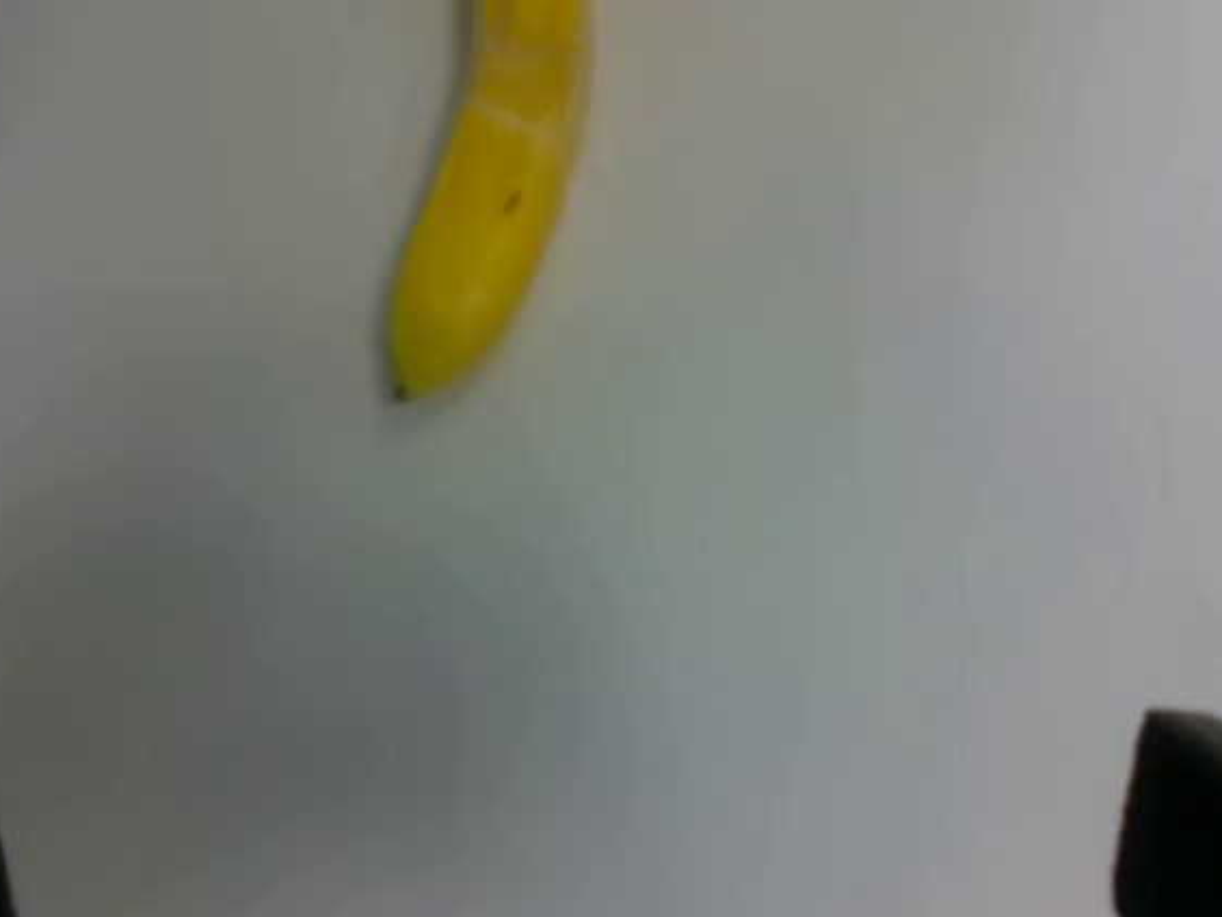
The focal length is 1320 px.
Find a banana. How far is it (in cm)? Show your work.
Pixel: (487, 217)
Opposite edges: (435, 181), (555, 216)
Size in the image = sqrt((555 - 435)^2 + (216 - 181)^2) = 125 px
Real size: about 3.2 cm
Distance from the camera = focal length * real size / size in the image = 1320 * 3.2 / 125 = 33.8 cm
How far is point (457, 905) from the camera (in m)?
0.326
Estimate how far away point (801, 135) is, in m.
0.364
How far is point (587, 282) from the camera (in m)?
0.357
